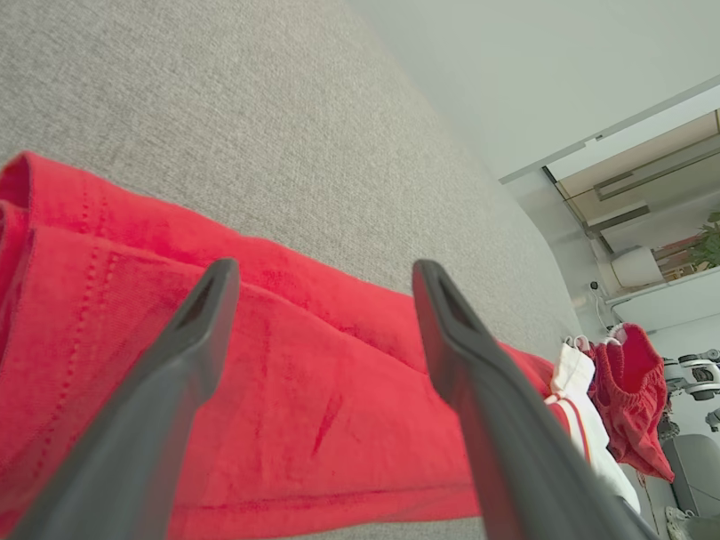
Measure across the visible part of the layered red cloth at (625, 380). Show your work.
Actual size ≈ 15.2 cm
Opposite edges: (621, 324), (633, 467)
Size in the image = sqrt((633 - 621)^2 + (467 - 324)^2) = 144 px
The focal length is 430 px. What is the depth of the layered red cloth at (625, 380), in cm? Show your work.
Distance from the camera = focal length * actual size / size in the image = 430 * 15.2 / 144 = 45.4 cm
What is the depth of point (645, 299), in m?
2.832
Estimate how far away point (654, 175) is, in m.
3.150
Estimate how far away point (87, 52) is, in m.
0.147
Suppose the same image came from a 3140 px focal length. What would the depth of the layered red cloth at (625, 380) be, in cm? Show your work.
Distance from the camera = focal length * actual size / size in the image = 3140 * 15.2 / 144 = 331.4 cm
